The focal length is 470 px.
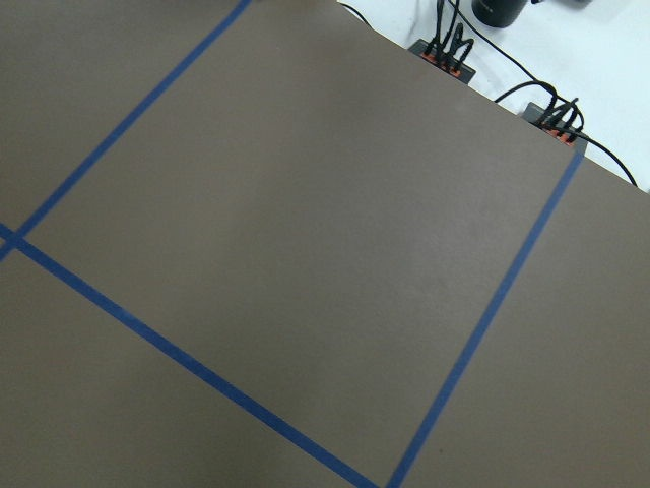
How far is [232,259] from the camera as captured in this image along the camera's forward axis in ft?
1.404

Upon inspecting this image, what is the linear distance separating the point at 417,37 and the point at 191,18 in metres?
0.310

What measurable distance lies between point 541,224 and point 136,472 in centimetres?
42.9

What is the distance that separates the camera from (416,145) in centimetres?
48.4

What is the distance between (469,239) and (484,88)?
0.278 m

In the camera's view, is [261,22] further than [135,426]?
Yes

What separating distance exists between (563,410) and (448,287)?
14.6 centimetres

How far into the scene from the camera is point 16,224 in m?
0.418

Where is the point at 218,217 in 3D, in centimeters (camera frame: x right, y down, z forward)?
(-10.0, -2.4, 43.9)

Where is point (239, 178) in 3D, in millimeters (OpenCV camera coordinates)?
(-83, -62, 453)

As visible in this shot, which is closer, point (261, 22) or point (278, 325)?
point (278, 325)

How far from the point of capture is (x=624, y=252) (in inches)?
18.49

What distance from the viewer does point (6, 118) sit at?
44.9cm

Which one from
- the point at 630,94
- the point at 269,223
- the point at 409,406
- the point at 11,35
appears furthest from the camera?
the point at 630,94

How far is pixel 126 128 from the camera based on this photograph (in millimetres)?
458

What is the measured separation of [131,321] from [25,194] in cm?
15.7

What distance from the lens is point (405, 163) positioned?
0.476 m

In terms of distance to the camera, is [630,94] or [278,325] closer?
[278,325]

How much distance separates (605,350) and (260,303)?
0.324 m

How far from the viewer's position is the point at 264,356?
405 millimetres

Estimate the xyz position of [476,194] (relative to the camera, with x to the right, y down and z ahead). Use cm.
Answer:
(15.3, -4.8, 47.3)

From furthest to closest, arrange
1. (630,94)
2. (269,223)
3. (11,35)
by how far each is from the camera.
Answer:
(630,94), (11,35), (269,223)

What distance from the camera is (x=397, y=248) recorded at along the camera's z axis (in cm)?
44.7
